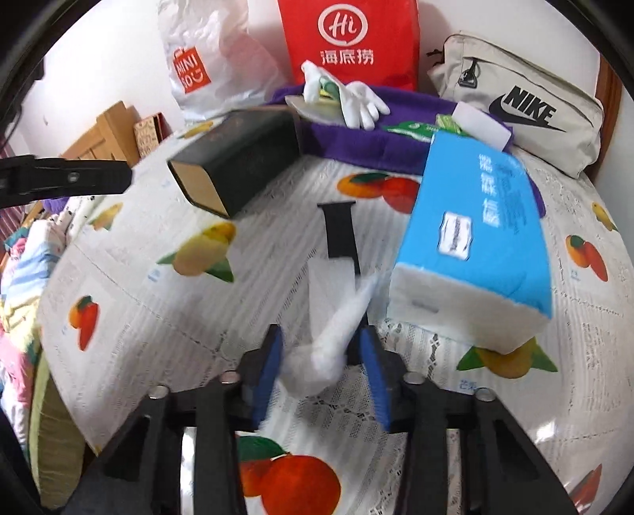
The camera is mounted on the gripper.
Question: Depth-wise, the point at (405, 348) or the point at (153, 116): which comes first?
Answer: The point at (405, 348)

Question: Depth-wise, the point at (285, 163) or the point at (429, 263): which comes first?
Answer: The point at (429, 263)

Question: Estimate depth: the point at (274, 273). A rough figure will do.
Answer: 169 mm

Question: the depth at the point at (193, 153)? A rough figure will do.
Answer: 176 mm

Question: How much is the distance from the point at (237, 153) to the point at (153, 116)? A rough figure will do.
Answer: 769 mm

